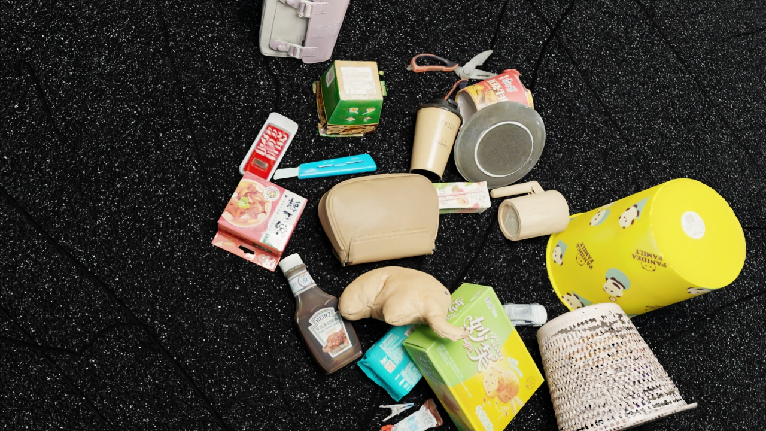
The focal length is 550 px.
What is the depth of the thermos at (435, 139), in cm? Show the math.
Edges: (444, 99), (419, 173)
Real span parallel to the image plane ≈ 14.8 cm
Apparent span = √((444 − 419)² + (173 − 99)²) = 78 px
Depth = focal length × real span ÷ apparent span = 550 × 14.8 ÷ 78 = 104.4 cm
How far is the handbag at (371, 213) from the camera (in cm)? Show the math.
Edges: (319, 218), (439, 218)
Real span parallel to the image plane ≈ 20.6 cm
Apparent span = 439 − 319 = 120 px
Depth = focal length × real span ÷ apparent span = 550 × 20.6 ÷ 120 = 94.4 cm
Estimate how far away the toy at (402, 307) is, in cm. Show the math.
Edges: (338, 307), (468, 333)
Real span parallel to the image plane ≈ 20.6 cm
Apparent span = √((468 − 338)² + (333 − 307)²) = 133 px
Depth = focal length × real span ÷ apparent span = 550 × 20.6 ÷ 133 = 85.2 cm
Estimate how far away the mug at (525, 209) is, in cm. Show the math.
Edges: (497, 216), (567, 202)
Real span parallel to the image plane ≈ 13.6 cm
Apparent span = √((567 − 497)² + (216 − 202)²) = 71 px
Depth = focal length × real span ÷ apparent span = 550 × 13.6 ÷ 71 = 105.4 cm
